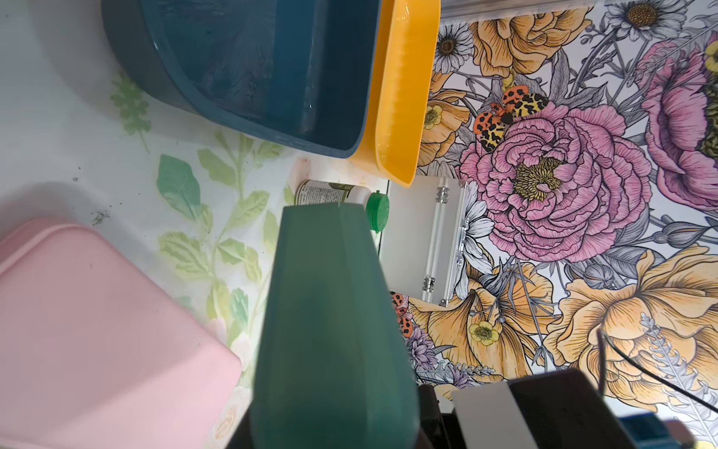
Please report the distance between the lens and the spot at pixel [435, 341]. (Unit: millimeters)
839

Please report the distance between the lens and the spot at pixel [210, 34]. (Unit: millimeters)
207

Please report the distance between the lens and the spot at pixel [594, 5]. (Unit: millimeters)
650

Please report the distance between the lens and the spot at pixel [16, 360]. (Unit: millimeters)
118

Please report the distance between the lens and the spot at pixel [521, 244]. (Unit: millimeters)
743

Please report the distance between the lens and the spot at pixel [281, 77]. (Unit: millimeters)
283

